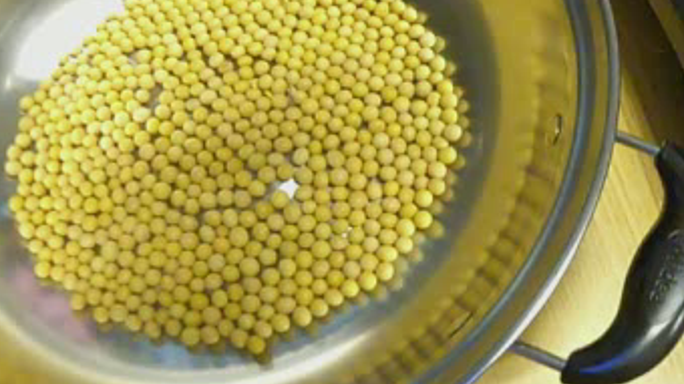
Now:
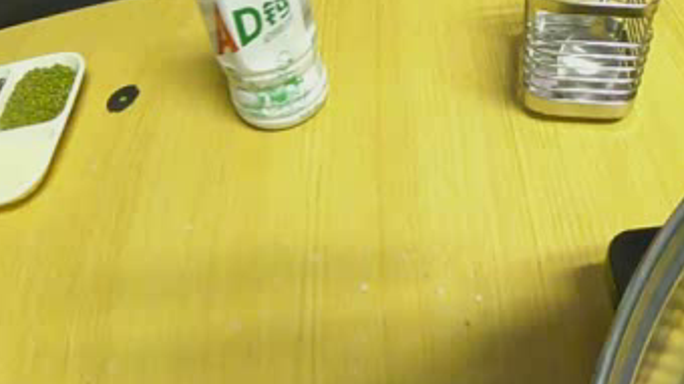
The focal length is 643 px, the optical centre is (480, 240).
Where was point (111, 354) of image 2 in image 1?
out of view
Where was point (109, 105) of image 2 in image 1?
out of view
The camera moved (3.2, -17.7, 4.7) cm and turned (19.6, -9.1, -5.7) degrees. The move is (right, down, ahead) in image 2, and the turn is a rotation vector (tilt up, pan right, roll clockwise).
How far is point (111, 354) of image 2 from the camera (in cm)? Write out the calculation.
In image 1: out of view, so can't triangulate
Estimated depth: about 31.2 cm
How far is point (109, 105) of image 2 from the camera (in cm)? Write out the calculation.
In image 1: out of view, so can't triangulate
Estimated depth: about 42.5 cm
